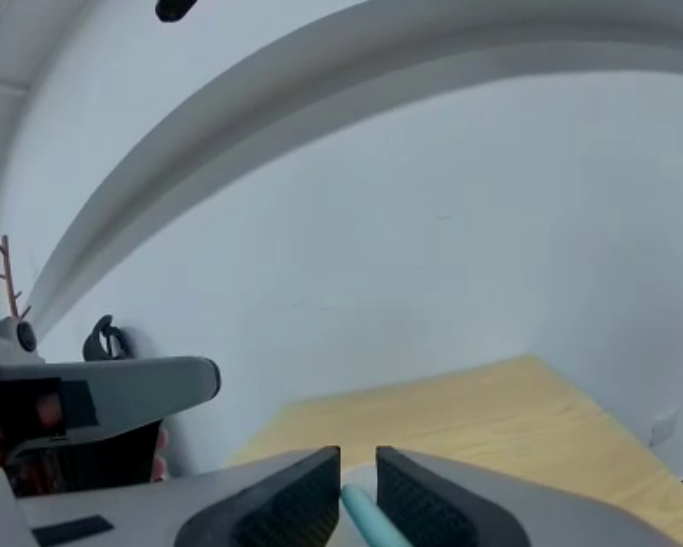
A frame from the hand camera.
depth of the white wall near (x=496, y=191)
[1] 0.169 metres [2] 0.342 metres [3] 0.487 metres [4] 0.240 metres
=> 3
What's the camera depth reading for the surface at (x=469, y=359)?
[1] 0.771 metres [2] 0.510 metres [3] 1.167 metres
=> 2
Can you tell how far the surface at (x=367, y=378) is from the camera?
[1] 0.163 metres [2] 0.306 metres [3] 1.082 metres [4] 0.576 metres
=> 4
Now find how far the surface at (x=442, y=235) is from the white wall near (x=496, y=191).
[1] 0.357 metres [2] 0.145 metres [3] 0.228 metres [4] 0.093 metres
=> 2
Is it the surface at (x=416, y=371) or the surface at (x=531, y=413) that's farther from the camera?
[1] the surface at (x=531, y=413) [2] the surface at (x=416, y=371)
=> 2
